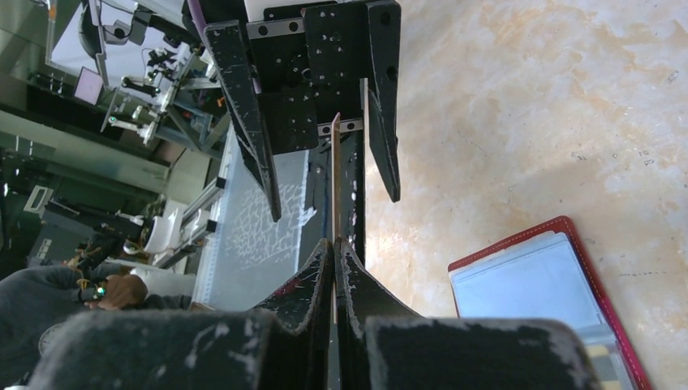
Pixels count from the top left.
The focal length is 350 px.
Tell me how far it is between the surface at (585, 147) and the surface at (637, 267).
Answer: 8.9 cm
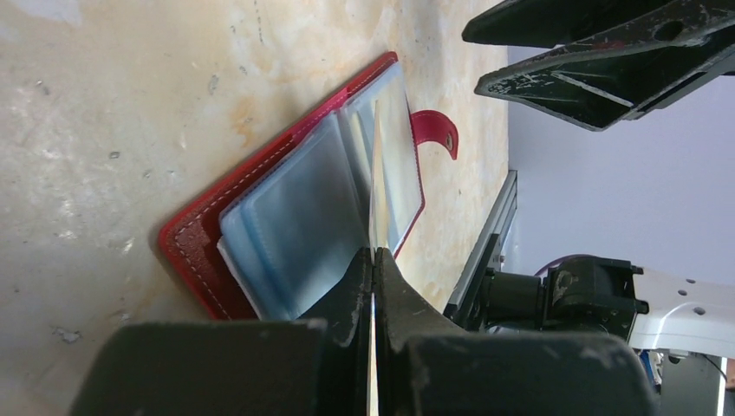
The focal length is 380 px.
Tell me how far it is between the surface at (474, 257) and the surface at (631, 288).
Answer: 15.2 cm
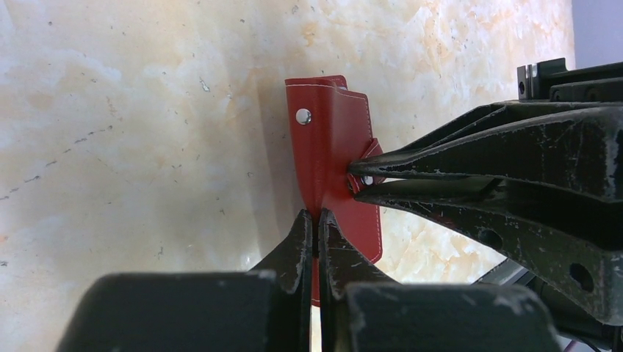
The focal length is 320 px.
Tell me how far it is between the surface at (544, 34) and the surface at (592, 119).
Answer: 44.3 cm
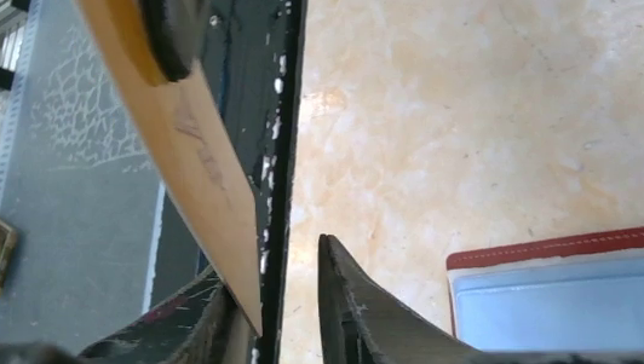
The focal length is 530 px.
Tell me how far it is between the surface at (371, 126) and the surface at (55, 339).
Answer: 37.8 cm
